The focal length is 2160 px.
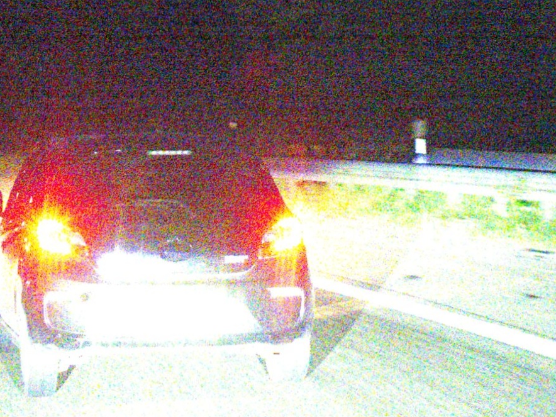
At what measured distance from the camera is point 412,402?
12518mm

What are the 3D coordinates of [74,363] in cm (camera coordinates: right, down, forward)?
(-102, 77, 1082)

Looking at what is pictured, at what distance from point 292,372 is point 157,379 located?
28.3 inches

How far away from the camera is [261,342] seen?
11.0m

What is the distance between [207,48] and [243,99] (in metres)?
3.02

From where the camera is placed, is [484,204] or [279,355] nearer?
[279,355]

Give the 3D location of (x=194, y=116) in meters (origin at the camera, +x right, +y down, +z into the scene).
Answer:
(-2.97, -3.28, 76.90)

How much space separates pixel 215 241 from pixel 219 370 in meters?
0.66

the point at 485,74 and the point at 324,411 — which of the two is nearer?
the point at 324,411

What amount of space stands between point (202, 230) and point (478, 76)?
22.1 metres

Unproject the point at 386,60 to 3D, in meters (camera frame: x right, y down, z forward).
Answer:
(1.66, -2.25, 32.84)

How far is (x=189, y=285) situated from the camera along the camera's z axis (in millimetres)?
10826

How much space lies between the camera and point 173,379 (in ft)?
35.4

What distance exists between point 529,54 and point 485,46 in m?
0.69

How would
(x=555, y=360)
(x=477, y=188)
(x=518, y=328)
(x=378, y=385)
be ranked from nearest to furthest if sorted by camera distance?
(x=378, y=385)
(x=555, y=360)
(x=518, y=328)
(x=477, y=188)

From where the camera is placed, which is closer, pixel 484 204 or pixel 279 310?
pixel 279 310

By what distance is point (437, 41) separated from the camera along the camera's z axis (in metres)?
33.5

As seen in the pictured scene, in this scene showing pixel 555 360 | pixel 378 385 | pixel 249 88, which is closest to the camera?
pixel 378 385

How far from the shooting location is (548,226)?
81.3 feet

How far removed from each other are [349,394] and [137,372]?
2416 millimetres

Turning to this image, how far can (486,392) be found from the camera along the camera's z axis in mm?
12902

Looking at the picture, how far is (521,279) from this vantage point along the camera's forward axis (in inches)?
791

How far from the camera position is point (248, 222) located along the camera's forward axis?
11279 millimetres
